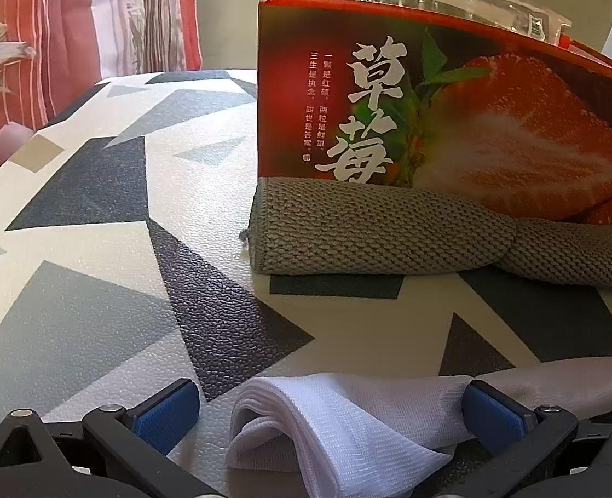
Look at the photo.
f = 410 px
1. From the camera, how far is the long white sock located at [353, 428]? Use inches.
approximately 4.4 inches
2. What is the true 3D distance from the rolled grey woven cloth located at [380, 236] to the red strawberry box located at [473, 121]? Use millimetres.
approximately 84 millimetres
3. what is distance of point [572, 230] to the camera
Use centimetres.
approximately 21.6 centimetres
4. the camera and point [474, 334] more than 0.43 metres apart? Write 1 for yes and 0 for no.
0
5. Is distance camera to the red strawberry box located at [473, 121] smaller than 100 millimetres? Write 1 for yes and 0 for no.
0
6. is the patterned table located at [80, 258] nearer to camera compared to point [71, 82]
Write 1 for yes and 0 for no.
1
